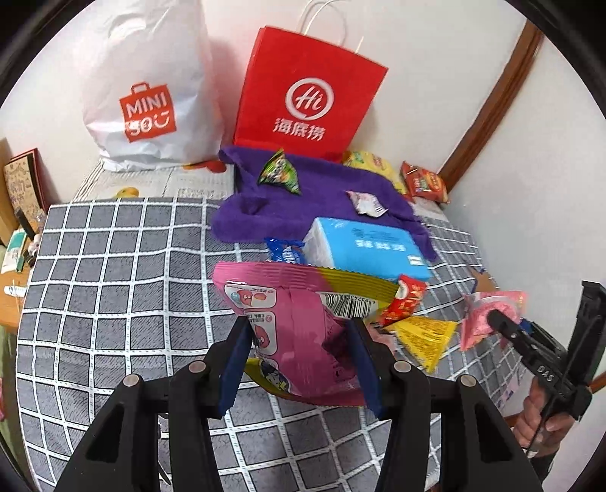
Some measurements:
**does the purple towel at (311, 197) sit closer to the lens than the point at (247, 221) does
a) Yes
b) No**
b

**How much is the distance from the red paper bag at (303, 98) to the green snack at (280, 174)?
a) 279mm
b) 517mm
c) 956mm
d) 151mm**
d

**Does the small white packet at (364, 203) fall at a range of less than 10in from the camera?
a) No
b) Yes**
a

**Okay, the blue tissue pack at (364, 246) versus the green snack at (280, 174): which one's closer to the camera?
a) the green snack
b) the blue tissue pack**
b

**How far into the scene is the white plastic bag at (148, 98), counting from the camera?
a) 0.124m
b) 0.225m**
b

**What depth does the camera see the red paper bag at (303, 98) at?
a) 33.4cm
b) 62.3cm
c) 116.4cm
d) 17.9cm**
a

